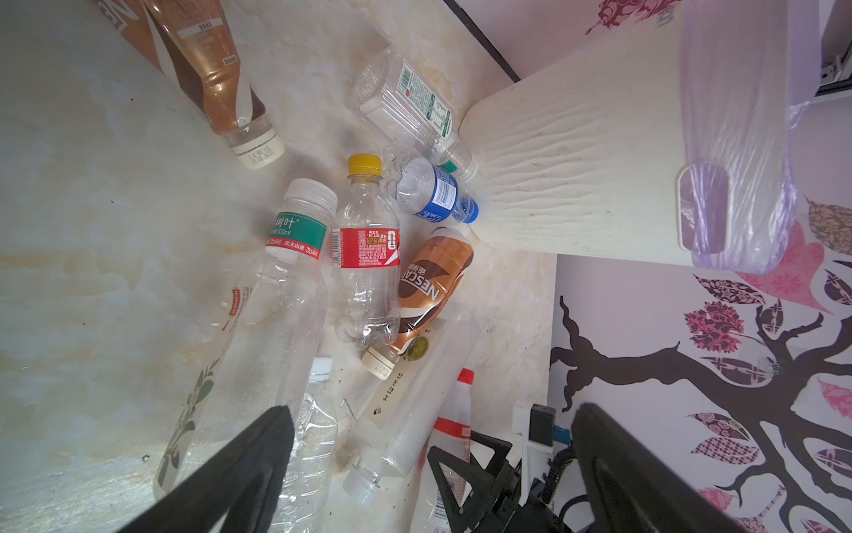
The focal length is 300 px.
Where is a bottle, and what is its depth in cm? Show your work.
Position in the image: (365, 234)
Edge pixels: (333, 252), (398, 251)
Size in pixels = √((398 − 333)² + (252 − 251)²) = 65 px
Actual size ≈ 5.6 cm
Depth = focal length × actual size / size in pixels = 300 × 5.6 / 65 = 25.8 cm
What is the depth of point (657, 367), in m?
0.598
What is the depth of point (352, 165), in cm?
26.5
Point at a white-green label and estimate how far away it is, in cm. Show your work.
Position in the image: (412, 87)
Edge pixels: (401, 74), (451, 129)
Size in pixels = √((451 − 401)² + (129 − 74)²) = 74 px
Actual size ≈ 7.3 cm
Depth = focal length × actual size / size in pixels = 300 × 7.3 / 74 = 29.6 cm
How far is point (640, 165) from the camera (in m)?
0.260
